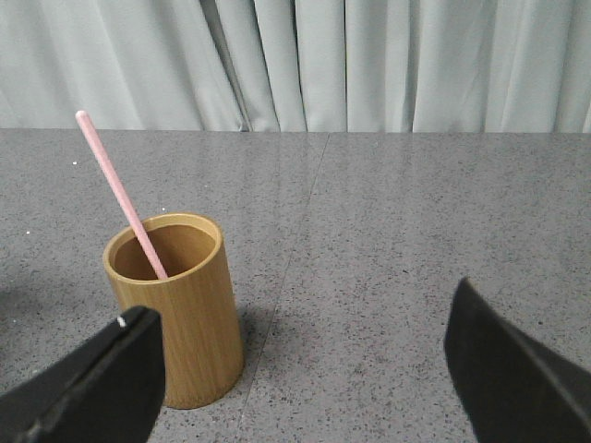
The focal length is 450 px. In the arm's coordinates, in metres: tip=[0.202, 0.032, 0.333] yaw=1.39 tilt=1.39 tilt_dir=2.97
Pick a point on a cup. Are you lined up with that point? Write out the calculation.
Cup: at (194, 300)
Spot straight below the gripper: below the picture
Gap right in the picture ≈ -0.082 m
Gap up in the picture ≈ 0.147 m
Picture right, in the arm's axes = (cos(yaw), sin(yaw)) = (cos(1.39), sin(1.39)) = (0.180, 0.984)
Picture up, in the arm's axes = (-sin(yaw), cos(yaw)) = (-0.984, 0.180)
Move = gap right × picture right + gap up × picture up = -0.082 × (0.180, 0.984) + 0.147 × (-0.984, 0.180) = (-0.159, -0.054) m
Target = tip + move = (0.202, 0.032) + (-0.159, -0.054) = (0.043, -0.022) m
Distance to move = √((-0.159)² + (-0.054)²) = 0.168 m
Lined up (within 0.02 m)? 0.168 ≥ 0.02, so no
